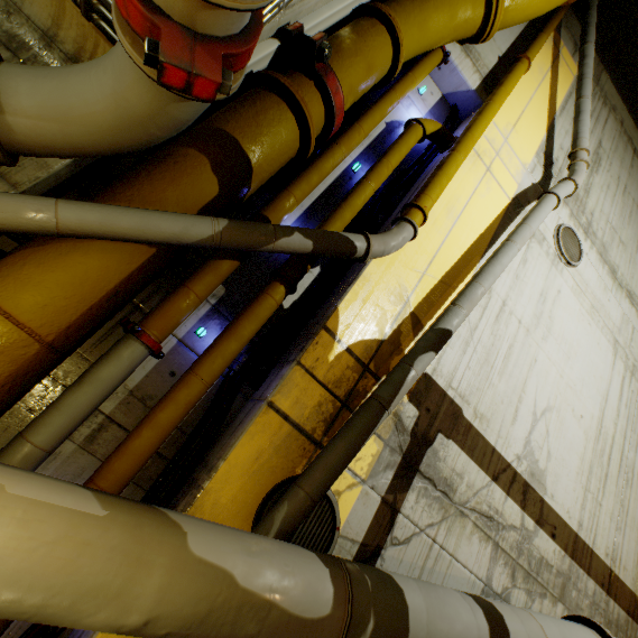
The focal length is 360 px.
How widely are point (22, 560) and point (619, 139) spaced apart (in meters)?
12.6

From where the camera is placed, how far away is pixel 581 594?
16.0ft

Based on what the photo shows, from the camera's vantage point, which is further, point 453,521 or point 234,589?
point 453,521

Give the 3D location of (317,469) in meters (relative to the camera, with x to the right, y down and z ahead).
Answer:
(0.00, 1.21, 2.88)

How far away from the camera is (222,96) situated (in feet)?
6.35

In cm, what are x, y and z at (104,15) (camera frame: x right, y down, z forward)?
(-138, -196, 235)

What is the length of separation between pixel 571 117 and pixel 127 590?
10.2 meters

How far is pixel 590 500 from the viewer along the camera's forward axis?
212 inches

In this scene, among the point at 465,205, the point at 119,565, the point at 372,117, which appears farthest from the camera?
the point at 465,205

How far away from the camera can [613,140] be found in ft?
28.1

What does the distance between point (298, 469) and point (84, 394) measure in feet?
5.96

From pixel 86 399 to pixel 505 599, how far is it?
16.4 feet

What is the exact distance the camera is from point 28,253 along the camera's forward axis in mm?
2407

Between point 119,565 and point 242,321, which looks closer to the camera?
point 119,565

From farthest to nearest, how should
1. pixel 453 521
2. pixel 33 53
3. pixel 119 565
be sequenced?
1. pixel 453 521
2. pixel 33 53
3. pixel 119 565

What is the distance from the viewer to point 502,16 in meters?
5.28

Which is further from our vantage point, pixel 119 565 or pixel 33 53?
pixel 33 53

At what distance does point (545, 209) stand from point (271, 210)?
13.4 feet

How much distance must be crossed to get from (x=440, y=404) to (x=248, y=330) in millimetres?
2457

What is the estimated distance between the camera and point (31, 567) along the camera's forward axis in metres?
1.39

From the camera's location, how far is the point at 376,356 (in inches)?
153

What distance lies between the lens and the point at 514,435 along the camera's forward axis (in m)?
4.78

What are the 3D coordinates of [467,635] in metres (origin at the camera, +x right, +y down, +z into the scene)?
(0.97, 2.08, 2.33)
